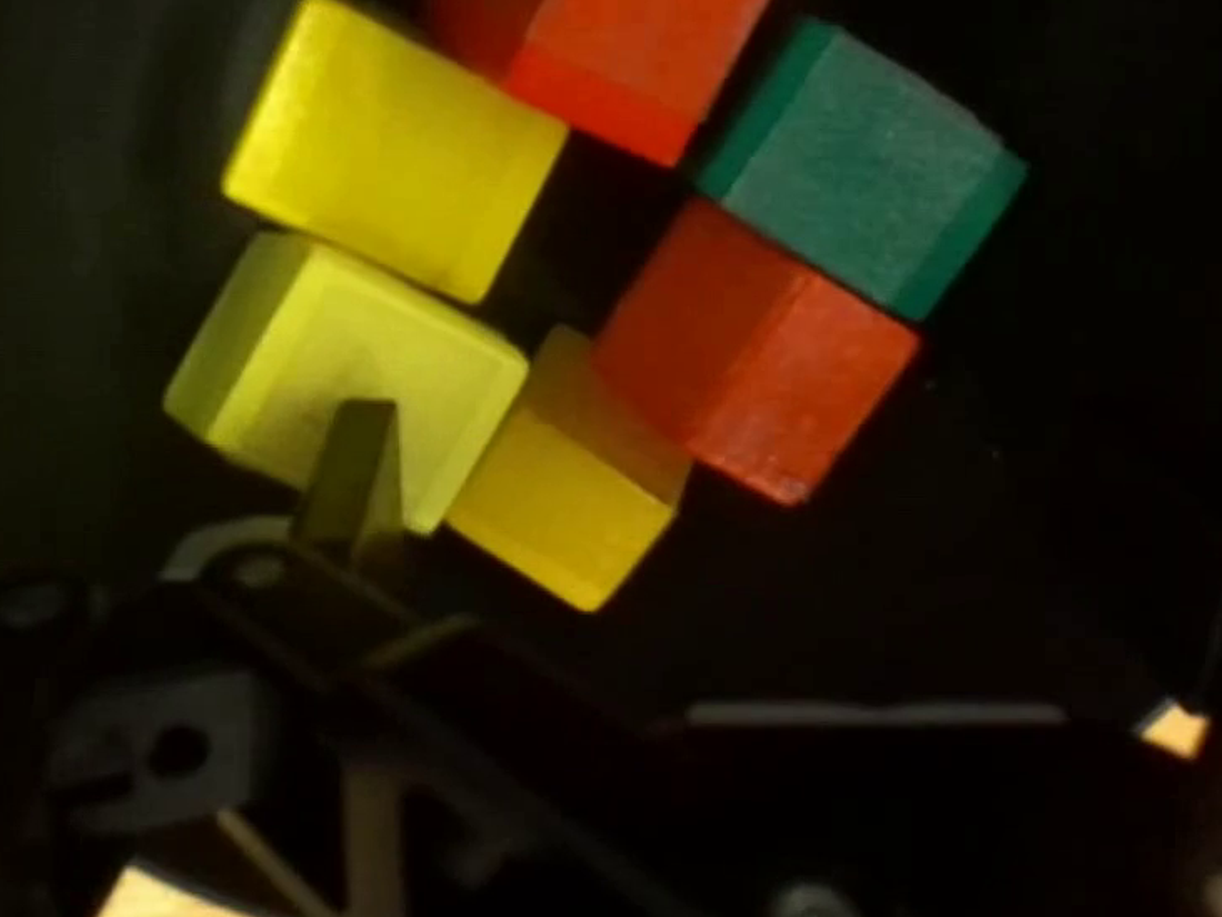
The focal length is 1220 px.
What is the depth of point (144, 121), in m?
0.161
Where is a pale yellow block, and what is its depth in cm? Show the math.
Pixel: (426, 356)
Endpoints: (211, 314), (479, 456)
Apparent size = √((479 - 211)² + (456 - 314)²) = 303 px
True size ≈ 4.0 cm
Depth = focal length × true size / apparent size = 1220 × 4.0 / 303 = 16.1 cm
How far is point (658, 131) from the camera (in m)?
0.142
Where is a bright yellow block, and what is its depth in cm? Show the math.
Pixel: (396, 141)
Endpoints: (262, 88), (521, 225)
Apparent size = √((521 - 262)² + (225 - 88)²) = 293 px
True size ≈ 3.6 cm
Depth = focal length × true size / apparent size = 1220 × 3.6 / 293 = 15.0 cm
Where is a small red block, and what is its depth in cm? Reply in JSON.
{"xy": [797, 381], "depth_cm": 15.3}
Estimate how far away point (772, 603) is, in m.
0.170
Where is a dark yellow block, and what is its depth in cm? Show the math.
Pixel: (551, 506)
Endpoints: (519, 571), (620, 412)
Apparent size = √((620 - 519)² + (571 - 412)²) = 188 px
True size ≈ 2.6 cm
Depth = focal length × true size / apparent size = 1220 × 2.6 / 188 = 16.9 cm
